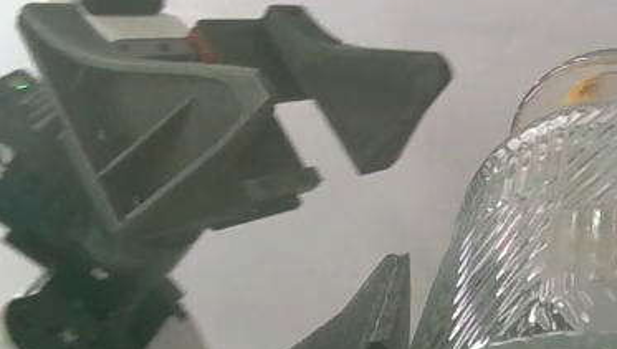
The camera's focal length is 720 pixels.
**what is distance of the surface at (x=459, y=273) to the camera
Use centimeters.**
Close to 10.5 cm.

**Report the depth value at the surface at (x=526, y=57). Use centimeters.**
Looks like 67.6 cm.

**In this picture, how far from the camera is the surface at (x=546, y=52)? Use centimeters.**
Close to 67.1 cm.

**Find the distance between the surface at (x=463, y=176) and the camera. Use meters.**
Depth: 0.706 m.

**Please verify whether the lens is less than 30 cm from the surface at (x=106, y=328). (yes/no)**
no

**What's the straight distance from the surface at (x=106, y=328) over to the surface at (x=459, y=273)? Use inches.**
It comes to 13.2 in.

